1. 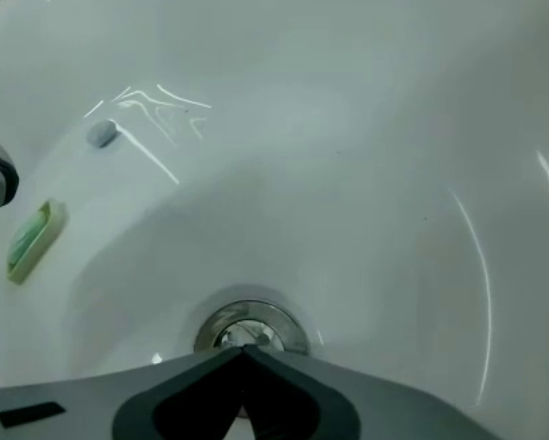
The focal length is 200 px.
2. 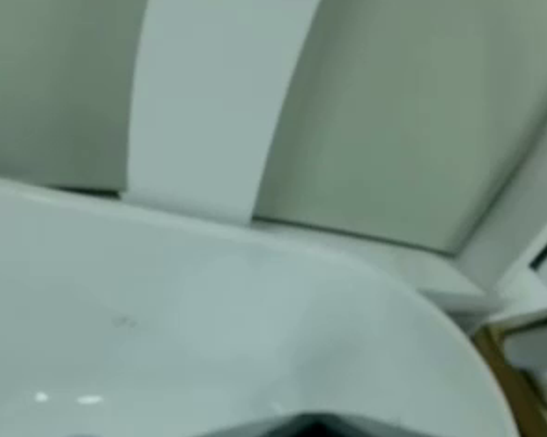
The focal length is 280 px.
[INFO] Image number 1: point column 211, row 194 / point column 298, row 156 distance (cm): 8.3
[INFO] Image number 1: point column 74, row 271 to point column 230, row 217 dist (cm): 17.3
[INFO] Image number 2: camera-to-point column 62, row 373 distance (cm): 43.7
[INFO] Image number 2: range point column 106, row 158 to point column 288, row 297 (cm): 45.6
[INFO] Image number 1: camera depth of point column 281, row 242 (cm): 14.6
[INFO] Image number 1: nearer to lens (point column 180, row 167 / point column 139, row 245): point column 139, row 245
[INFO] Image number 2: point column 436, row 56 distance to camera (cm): 52.4
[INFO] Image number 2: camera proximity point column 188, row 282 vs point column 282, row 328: point column 188, row 282
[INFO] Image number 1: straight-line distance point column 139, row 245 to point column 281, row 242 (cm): 12.5
